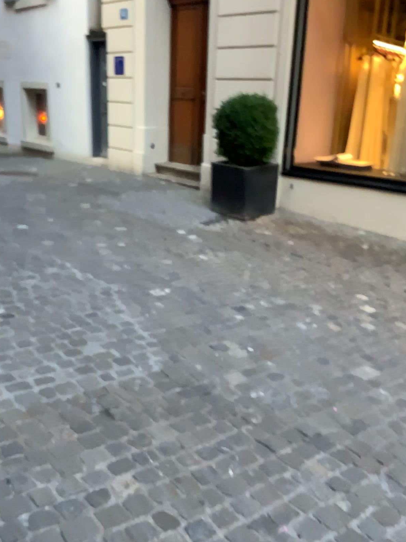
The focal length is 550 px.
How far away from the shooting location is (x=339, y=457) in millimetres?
2270

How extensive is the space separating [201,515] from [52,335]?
5.09 feet

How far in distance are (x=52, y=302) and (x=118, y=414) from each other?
1.36m

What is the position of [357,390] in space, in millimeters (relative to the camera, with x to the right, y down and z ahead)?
(810, 632, 2872)

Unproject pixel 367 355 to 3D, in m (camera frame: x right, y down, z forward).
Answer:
(1.01, 0.52, 3.35)

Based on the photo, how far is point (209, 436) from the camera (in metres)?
2.30

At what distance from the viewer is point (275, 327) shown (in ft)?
11.8

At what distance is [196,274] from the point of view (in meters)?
4.47

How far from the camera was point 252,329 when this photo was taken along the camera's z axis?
11.5 ft

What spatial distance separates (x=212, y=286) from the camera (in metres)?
4.21

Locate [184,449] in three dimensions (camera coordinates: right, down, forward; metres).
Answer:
(-0.08, 0.72, 2.19)

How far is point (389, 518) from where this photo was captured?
6.37 ft

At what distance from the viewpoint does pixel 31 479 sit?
1.89 meters

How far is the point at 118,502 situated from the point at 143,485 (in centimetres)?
13

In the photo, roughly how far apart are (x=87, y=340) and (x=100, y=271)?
4.14 ft

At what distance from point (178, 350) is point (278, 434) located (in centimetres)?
89

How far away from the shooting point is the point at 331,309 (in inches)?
161
